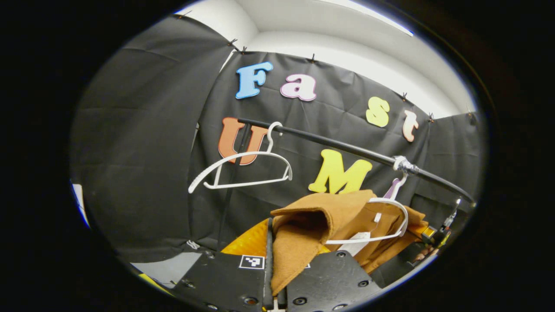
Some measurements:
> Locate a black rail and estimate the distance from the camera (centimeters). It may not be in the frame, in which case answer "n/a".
(347, 148), 24 cm
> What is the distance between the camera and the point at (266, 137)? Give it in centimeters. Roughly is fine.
81 cm
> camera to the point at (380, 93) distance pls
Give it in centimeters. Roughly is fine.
66 cm
